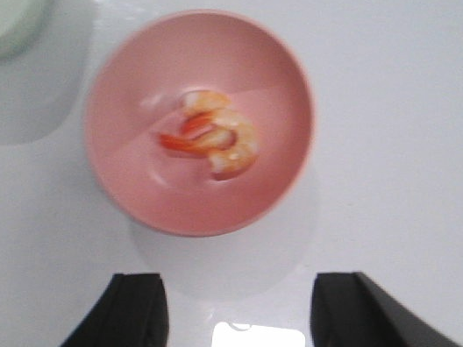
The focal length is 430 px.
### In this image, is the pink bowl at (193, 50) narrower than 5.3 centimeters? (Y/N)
N

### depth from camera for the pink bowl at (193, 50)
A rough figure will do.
Its depth is about 28 centimeters.

